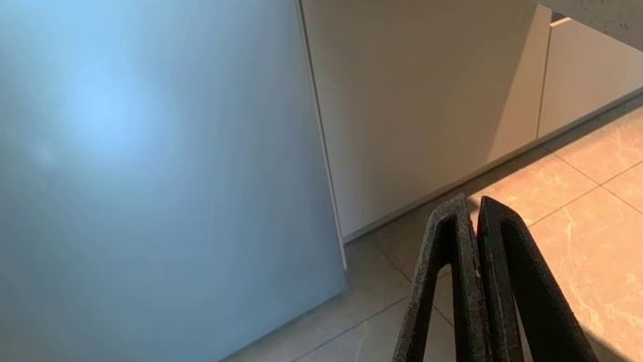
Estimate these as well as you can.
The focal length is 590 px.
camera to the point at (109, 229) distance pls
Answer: It's 95.5 centimeters away.
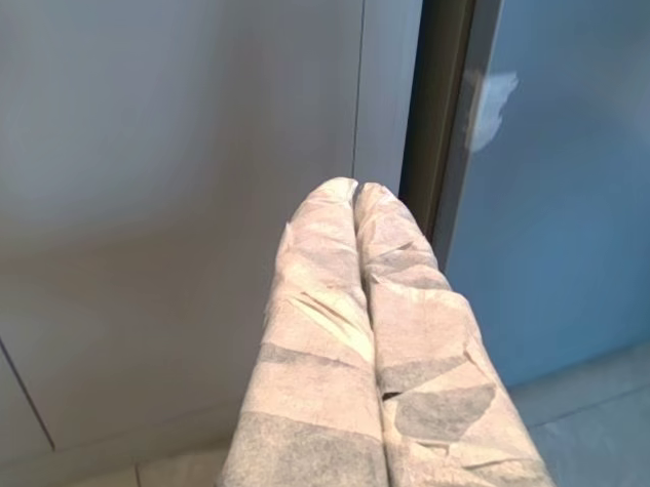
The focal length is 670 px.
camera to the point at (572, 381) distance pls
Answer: It's 126.4 centimeters away.
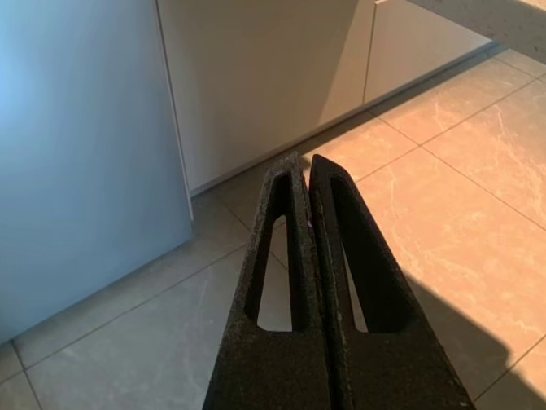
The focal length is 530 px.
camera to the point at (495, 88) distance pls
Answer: It's 178.0 centimeters away.
